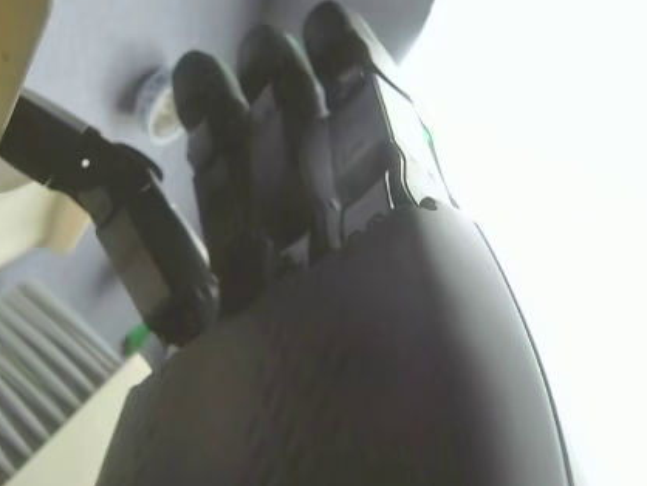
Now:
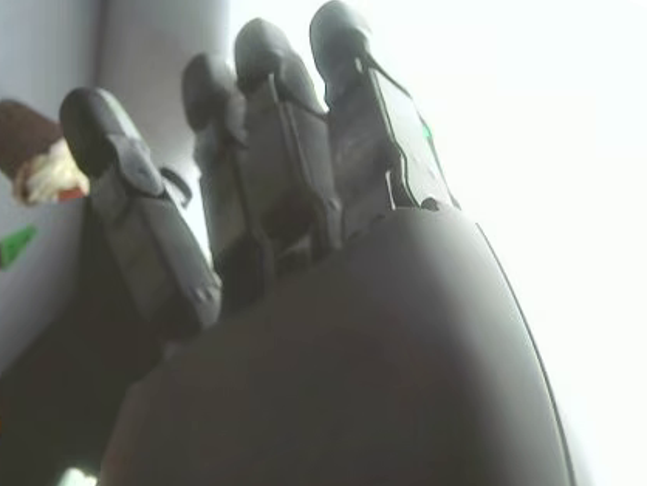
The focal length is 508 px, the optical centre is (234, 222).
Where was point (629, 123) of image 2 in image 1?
out of view
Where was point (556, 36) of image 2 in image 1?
out of view
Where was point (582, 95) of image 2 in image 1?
out of view
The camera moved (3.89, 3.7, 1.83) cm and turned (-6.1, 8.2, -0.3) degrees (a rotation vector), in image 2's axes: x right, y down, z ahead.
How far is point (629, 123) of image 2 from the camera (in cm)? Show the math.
Match in image 1: out of view, so can't triangulate
Depth: about 32.8 cm
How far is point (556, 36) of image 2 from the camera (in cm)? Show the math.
Match in image 1: out of view, so can't triangulate
Depth: about 31.3 cm
